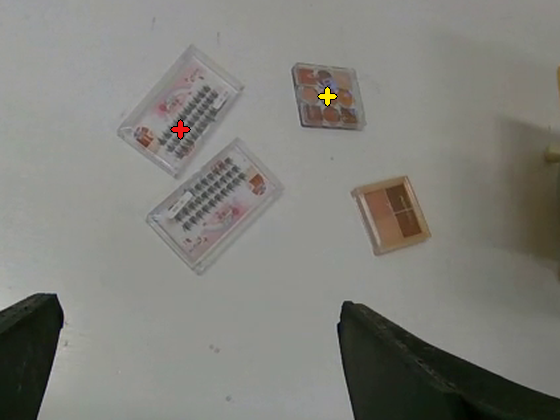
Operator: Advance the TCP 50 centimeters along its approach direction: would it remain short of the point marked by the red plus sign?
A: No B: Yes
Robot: A
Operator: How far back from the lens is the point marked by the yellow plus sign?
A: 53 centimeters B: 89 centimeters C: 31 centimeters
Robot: A
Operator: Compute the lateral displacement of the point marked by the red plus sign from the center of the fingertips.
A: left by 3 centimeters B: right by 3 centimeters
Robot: A
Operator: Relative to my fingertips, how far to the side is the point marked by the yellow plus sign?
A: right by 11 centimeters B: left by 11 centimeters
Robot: A
